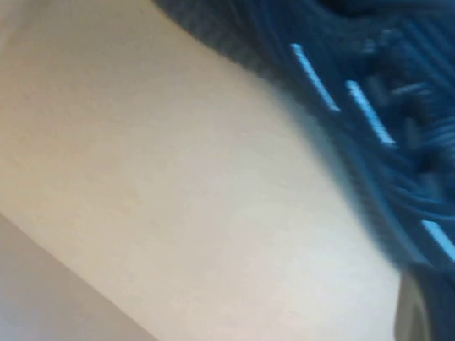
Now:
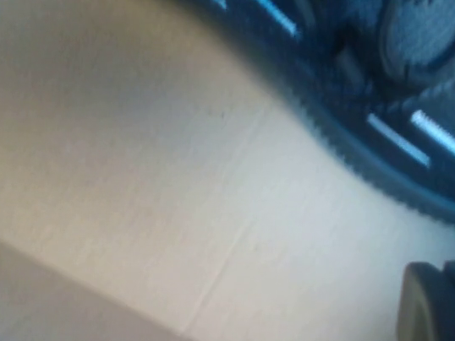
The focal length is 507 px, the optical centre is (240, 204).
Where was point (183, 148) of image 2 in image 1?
[238, 206]
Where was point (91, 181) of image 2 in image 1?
[151, 219]
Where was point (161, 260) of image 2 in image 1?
[199, 302]
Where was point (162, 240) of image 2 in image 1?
[203, 283]
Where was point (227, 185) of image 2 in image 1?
[270, 245]
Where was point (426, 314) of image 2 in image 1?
on the gripper
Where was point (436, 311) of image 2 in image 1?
on the gripper
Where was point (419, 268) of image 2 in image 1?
on the gripper
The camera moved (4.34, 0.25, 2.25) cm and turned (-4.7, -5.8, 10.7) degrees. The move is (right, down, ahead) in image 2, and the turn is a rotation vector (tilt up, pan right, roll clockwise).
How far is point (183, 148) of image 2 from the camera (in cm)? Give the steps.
Match in image 1: (238, 206)
Lens distortion: small
Corrected for the turn = (238, 206) rotated by (4.7, 5.8, -10.7) degrees = (286, 160)
Shift in x = 286 - 183 = 103 px
Pixels from centre = 286 - 240 = 46 px
Depth = (focal length * move right - pixels from centre * move ahead) / shift = (507 * 4.34 - 46 * 2.25) / 103 = (2200.38 - 103.5) / 103 = 2096.88 / 103 = 20.4 cm
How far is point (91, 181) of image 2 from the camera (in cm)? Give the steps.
Match in image 1: (151, 219)
Lens distortion: small
Corrected for the turn = (151, 219) rotated by (4.7, 5.8, -10.7) degrees = (203, 189)
Shift in x = 203 - 91 = 112 px
Pixels from centre = 203 - 240 = -37 px
Depth = (focal length * move right - pixels from centre * move ahead) / shift = (507 * 4.34 - (-37) * 2.25) / 112 = (2200.38 - (-83.25)) / 112 = 2283.63 / 112 = 20.4 cm
